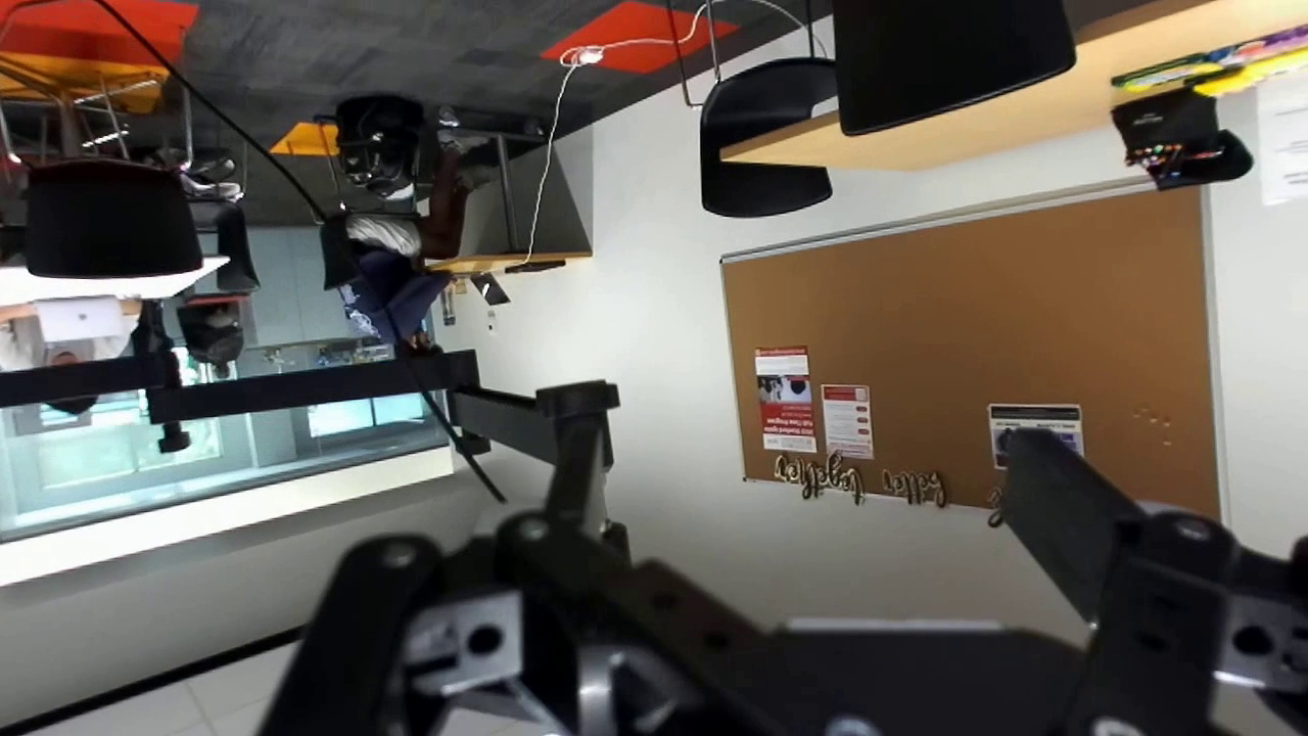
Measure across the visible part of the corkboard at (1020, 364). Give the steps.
Actual span ~ 173.4 cm
Edge pixels: (736, 382), (1207, 353)
Apparent span = sqrt((1207 - 736)**2 + (382 - 353)**2) = 472 px
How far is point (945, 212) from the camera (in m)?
2.522
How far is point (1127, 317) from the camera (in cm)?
214.4
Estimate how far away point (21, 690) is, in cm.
381.3
